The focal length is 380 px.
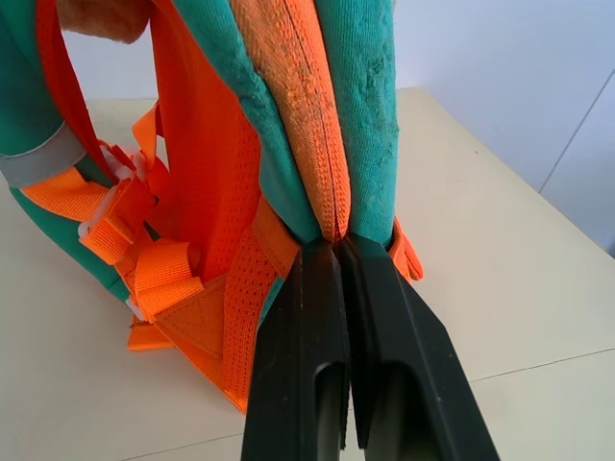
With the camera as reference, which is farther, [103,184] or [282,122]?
[103,184]

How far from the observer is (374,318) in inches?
2.48

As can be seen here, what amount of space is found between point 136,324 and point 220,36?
0.205 meters

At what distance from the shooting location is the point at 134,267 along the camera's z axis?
0.194 metres

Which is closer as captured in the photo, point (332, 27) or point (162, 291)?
point (332, 27)

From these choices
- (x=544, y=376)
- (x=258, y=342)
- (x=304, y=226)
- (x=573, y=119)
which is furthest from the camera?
(x=573, y=119)

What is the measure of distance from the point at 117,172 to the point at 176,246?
57 millimetres

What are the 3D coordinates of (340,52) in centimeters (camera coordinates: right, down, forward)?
(0.8, -3.5, 7.4)

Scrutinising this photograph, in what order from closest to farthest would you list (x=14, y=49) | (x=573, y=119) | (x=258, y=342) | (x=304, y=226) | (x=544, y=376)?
(x=258, y=342) → (x=304, y=226) → (x=14, y=49) → (x=544, y=376) → (x=573, y=119)

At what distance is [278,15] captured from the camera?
0.068 metres

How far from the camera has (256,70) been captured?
71mm

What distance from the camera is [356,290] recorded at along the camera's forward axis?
70 mm

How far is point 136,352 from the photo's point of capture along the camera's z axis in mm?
224

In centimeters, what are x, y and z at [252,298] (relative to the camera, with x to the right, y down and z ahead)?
(-1.6, 2.2, 12.0)

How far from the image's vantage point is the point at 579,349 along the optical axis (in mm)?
245

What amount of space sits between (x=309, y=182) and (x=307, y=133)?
0.011 m

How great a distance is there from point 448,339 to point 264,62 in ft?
0.197

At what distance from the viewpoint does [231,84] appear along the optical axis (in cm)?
7.2

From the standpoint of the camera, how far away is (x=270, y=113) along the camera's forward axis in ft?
0.245

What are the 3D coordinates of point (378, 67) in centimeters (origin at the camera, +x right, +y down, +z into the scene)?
(1.6, -3.3, 7.7)
